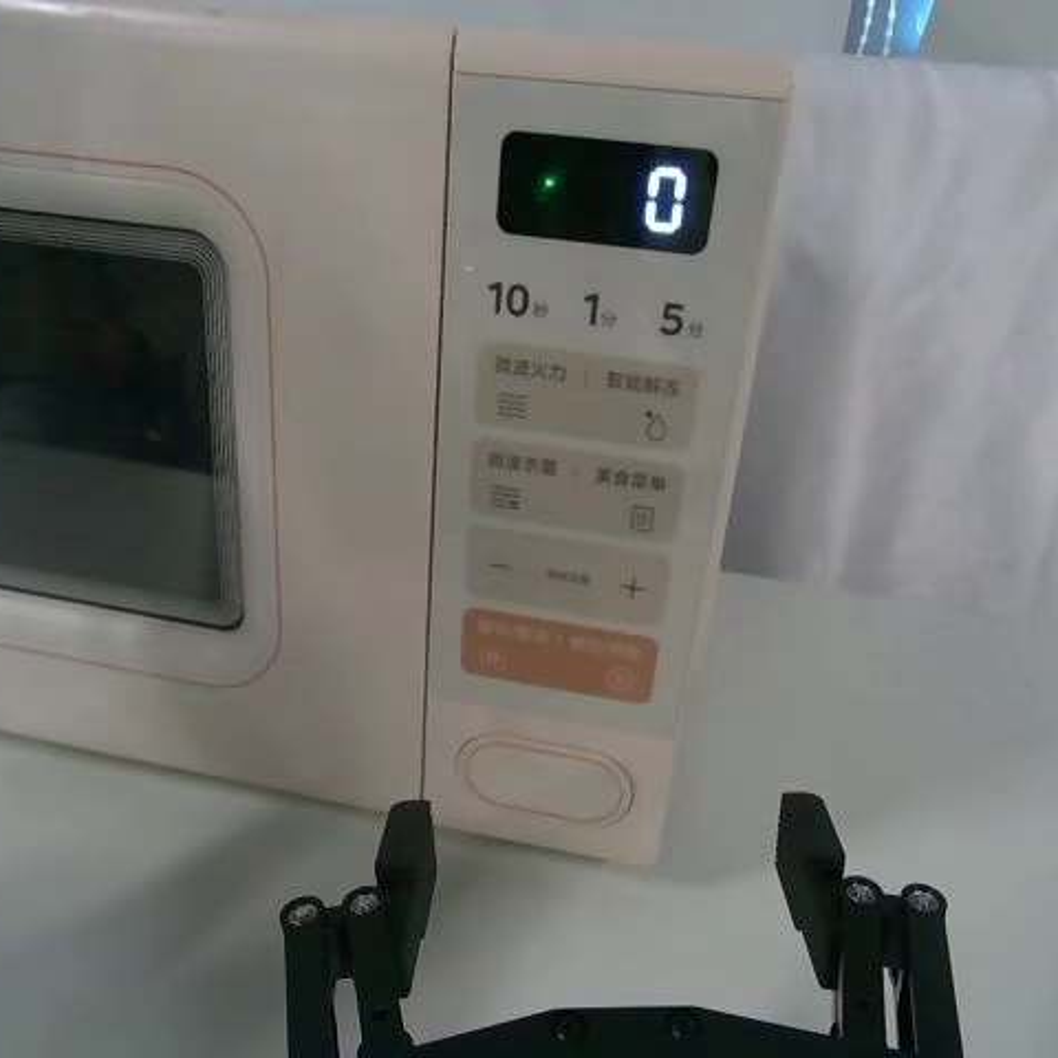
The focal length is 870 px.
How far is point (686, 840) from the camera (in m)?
0.322
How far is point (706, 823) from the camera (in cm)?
33.2
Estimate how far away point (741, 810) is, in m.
0.341
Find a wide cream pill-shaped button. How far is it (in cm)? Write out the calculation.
Position in the image: (543, 779)
Edge pixels: (458, 760), (630, 797)
Apparent size = sqrt((630 - 458)^2 + (797 - 760)^2) = 176 px
Actual size: about 5.7 cm
Distance from the camera = focal length * actual size / apparent size = 870 * 5.7 / 176 = 28.2 cm
